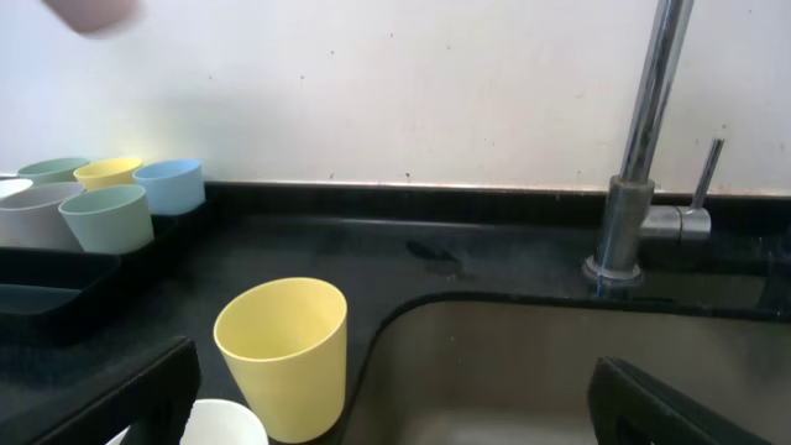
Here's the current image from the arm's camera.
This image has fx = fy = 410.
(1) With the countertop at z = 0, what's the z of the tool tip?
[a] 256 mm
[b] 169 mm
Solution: b
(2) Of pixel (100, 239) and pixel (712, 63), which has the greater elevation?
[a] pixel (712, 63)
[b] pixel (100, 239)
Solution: a
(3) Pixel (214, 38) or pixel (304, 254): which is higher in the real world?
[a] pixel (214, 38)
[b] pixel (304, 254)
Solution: a
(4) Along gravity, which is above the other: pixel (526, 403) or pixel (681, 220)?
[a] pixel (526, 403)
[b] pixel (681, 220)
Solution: b
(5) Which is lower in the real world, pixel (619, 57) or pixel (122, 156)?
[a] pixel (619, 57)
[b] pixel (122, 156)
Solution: b
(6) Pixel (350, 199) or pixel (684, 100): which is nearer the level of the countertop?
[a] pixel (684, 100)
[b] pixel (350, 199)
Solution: b
